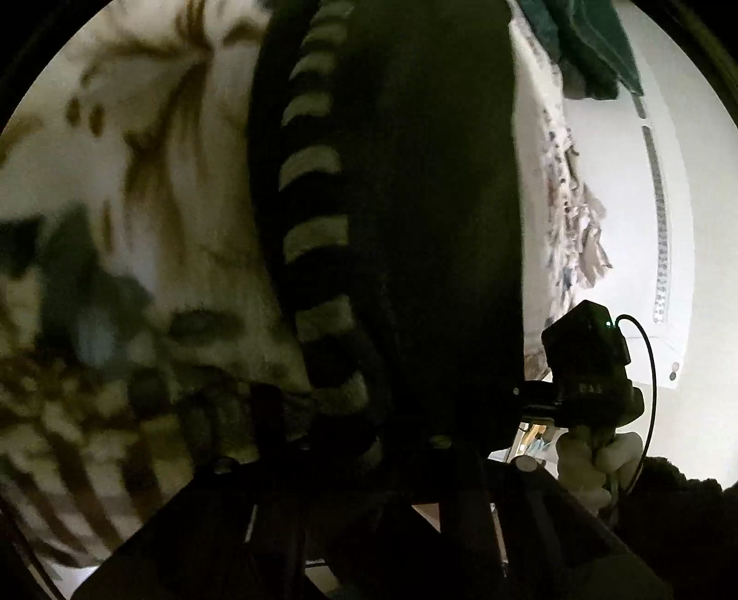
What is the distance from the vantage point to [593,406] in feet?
0.393

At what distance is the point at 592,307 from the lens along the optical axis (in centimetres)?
14.2

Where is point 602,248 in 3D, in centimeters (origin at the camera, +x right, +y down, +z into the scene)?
(64.6, -17.6, 58.4)

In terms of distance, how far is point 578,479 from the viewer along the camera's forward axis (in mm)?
118

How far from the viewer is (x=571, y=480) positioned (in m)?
0.119

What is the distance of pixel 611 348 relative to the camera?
0.123 metres

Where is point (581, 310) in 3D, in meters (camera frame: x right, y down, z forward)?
(0.134, 0.000, 0.145)

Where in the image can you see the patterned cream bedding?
(175, 194)

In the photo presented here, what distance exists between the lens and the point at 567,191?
19.58 inches

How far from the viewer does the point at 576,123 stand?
0.632 m

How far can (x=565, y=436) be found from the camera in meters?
0.138

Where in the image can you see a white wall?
(717, 231)
